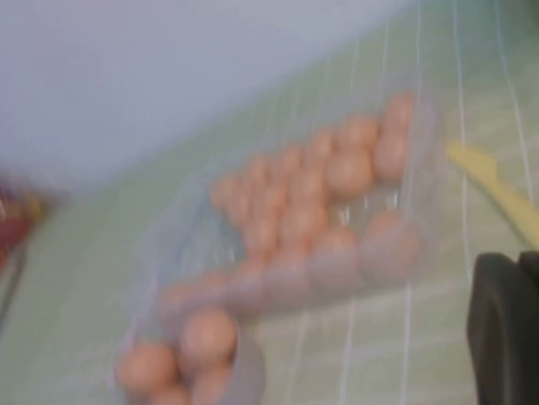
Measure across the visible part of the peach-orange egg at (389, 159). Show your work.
Real span ≈ 4.2 cm
Edges: (387, 182), (392, 132)
Apparent span = √((392 − 387)² + (182 − 132)²) = 50 px
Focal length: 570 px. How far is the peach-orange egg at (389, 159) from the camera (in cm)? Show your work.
Distance from the camera = focal length × real span ÷ apparent span = 570 × 4.2 ÷ 50 = 47.9 cm
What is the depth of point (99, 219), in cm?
98.0
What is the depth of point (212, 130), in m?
0.903
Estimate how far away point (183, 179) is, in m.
0.844
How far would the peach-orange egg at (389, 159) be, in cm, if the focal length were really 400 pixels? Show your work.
Distance from the camera = focal length × real span ÷ apparent span = 400 × 4.2 ÷ 50 = 33.6 cm
